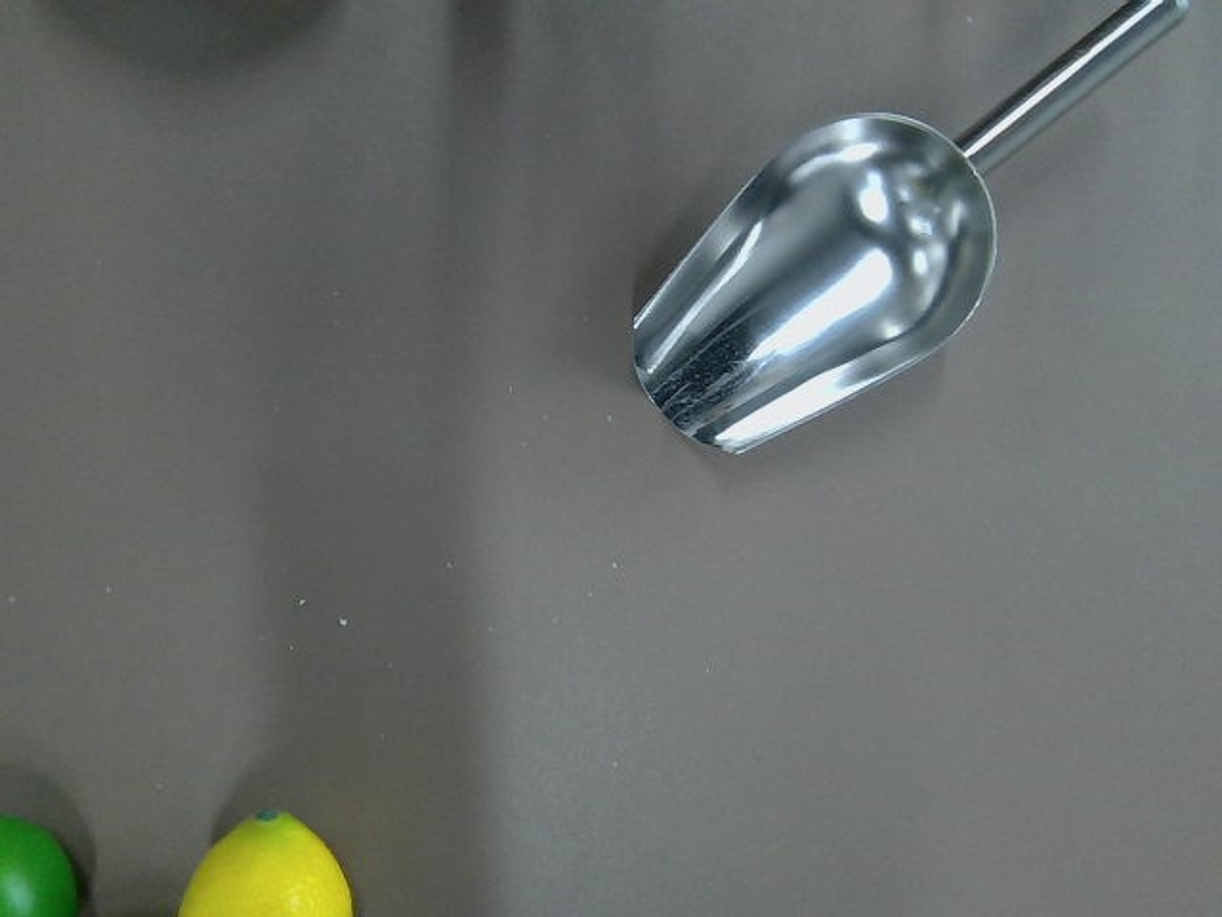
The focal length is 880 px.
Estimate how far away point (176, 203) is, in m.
0.368
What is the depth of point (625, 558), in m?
0.378
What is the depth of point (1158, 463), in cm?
38.1
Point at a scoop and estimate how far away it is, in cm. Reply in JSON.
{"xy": [823, 277], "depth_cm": 35.4}
